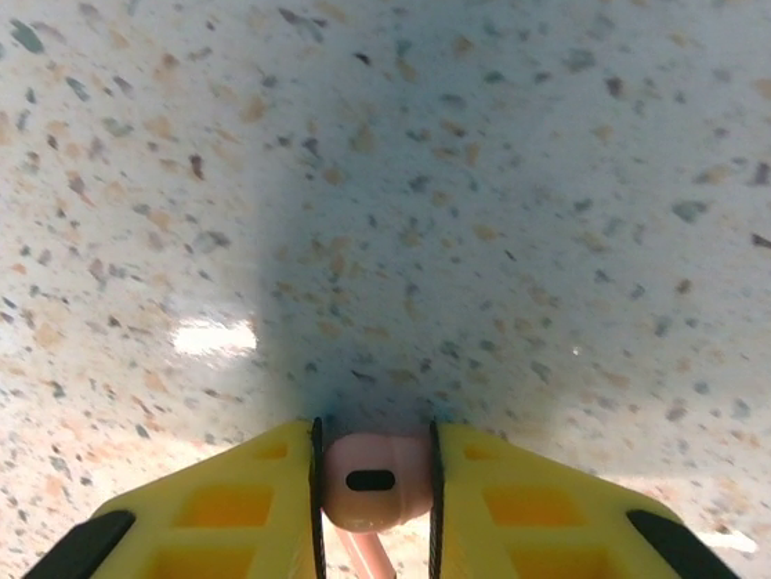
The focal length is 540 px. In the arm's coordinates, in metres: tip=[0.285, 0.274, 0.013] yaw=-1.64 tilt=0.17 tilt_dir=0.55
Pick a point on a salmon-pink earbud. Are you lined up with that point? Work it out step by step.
Salmon-pink earbud: at (370, 476)
Spot straight below the gripper: (377, 453)
Gap right in the image ≈ 0.000 m
Gap up in the image ≈ 0.004 m
Image right, in the arm's axes = (cos(yaw), sin(yaw)) = (cos(-1.64), sin(-1.64)) = (-0.069, -0.998)
Image up, in the arm's axes = (-sin(yaw), cos(yaw)) = (0.998, -0.069)
Move = gap right * image right + gap up * image up = 0.000 * (-0.069, -0.998) + 0.004 * (0.998, -0.069) = (0.004, 0.000) m
Goal = tip + move = (0.285, 0.274) + (0.004, 0.000) = (0.289, 0.274) m
Distance to move = sqrt(0.004^2 + 0.000^2) = 0.004 m
Lined up (within 0.02 m)? 0.004 < 0.02, so yes
